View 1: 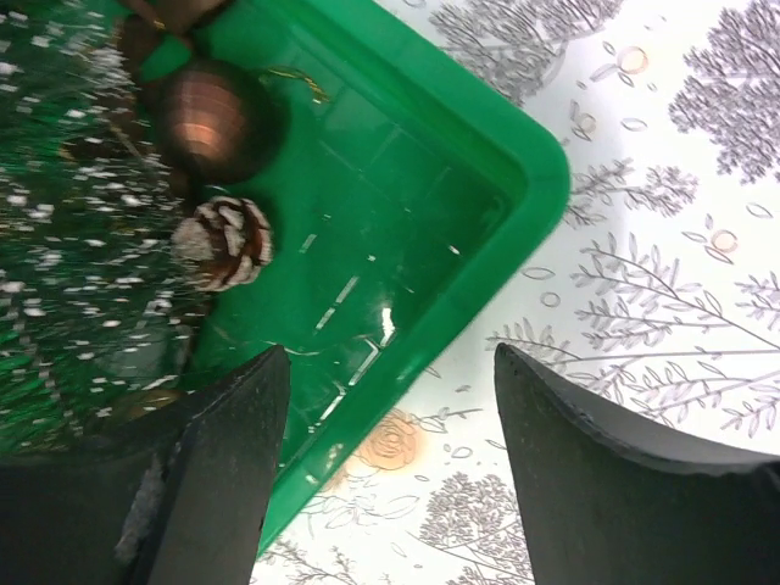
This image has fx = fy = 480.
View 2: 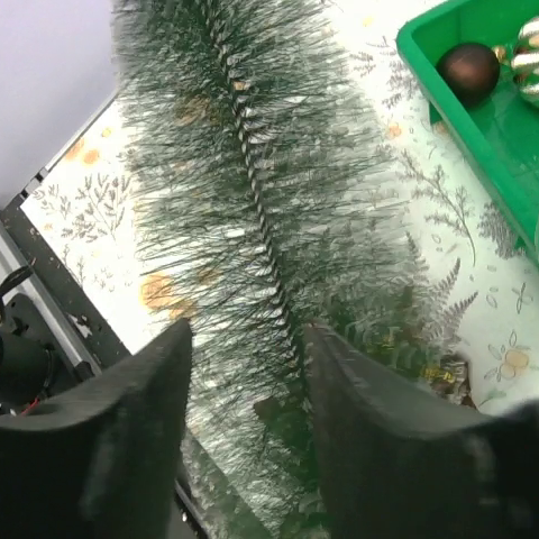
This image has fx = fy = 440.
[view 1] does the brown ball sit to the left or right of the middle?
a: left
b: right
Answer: a
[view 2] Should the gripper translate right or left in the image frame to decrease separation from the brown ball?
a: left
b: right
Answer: b
